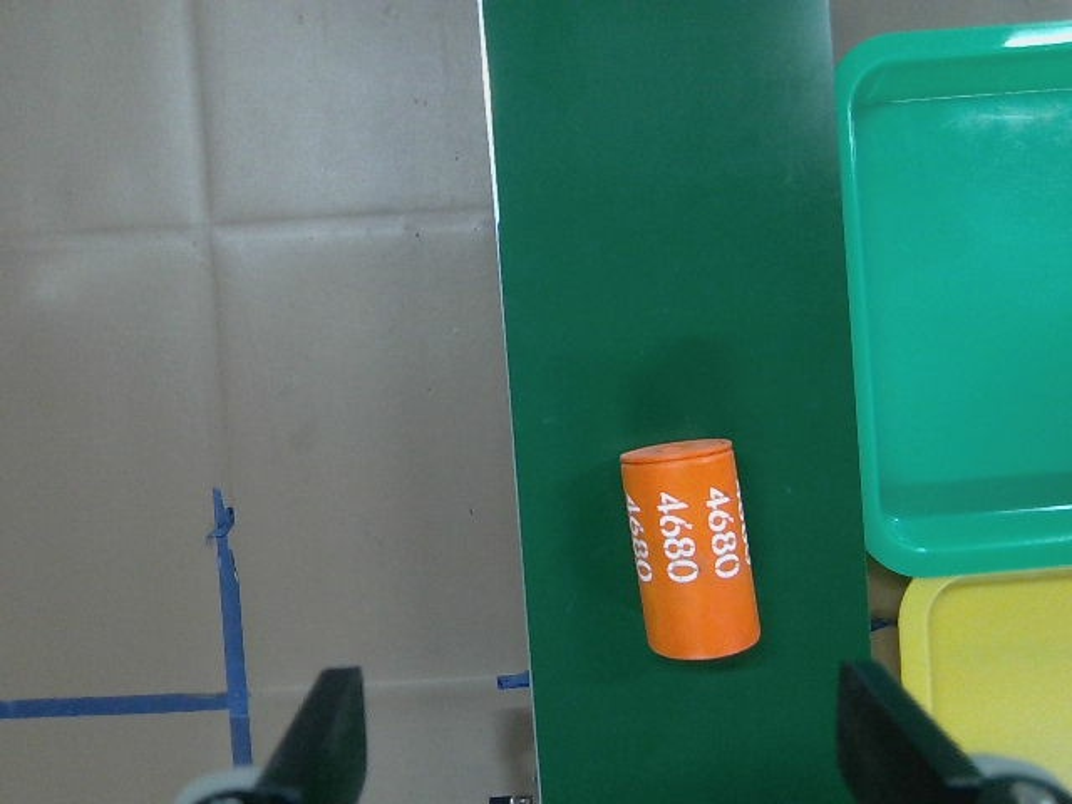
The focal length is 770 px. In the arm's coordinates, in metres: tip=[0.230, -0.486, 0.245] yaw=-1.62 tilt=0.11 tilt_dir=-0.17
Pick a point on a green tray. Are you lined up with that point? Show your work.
Green tray: at (955, 118)
Going straight down, the gripper lands at: (564, 544)
Offset right in the picture ≈ 0.208 m
Offset up in the picture ≈ 0.205 m
Picture right, in the arm's axes = (cos(yaw), sin(yaw)) = (cos(-1.62), sin(-1.62)) = (-0.049, -0.999)
Picture up, in the arm's axes = (-sin(yaw), cos(yaw)) = (0.999, -0.049)
Move = offset right × picture right + offset up × picture up = 0.208 × (-0.049, -0.999) + 0.205 × (0.999, -0.049) = (0.195, -0.218) m
New position = tip + move = (0.230, -0.486) + (0.195, -0.218) = (0.425, -0.704) m
Distance to move = √(0.195² + (-0.218)²) = 0.292 m
Lined up (within 0.02 m)? 0.292 ≥ 0.02, so no
